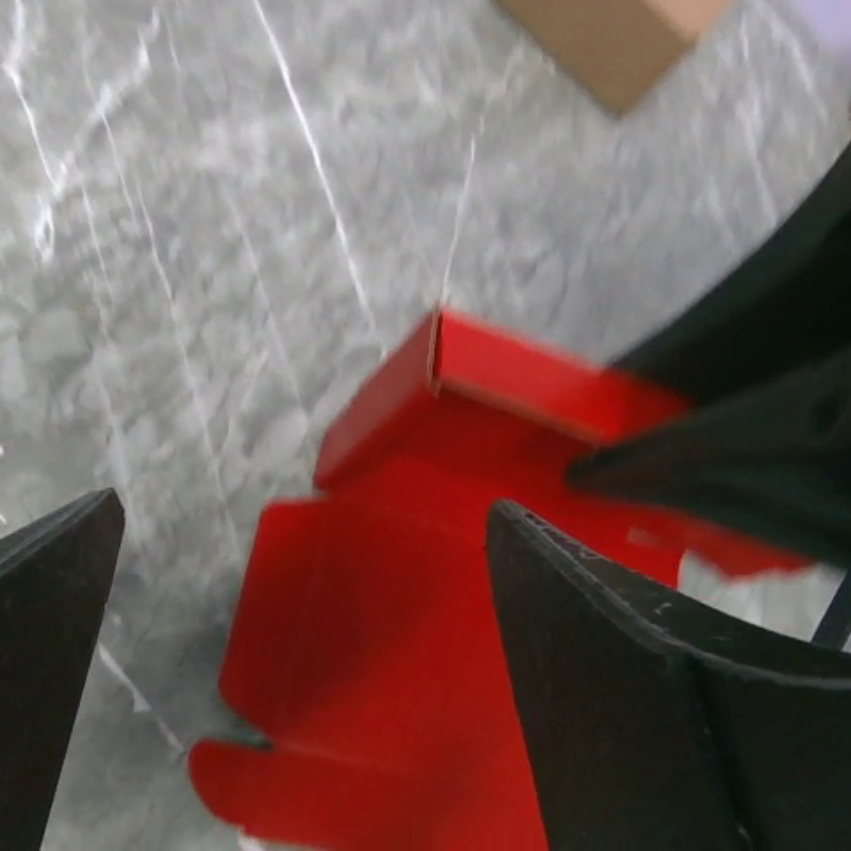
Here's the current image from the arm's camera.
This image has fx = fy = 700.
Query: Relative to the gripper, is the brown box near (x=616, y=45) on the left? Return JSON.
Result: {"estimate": false}
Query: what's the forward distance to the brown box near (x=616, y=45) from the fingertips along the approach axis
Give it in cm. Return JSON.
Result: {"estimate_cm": 27.9}
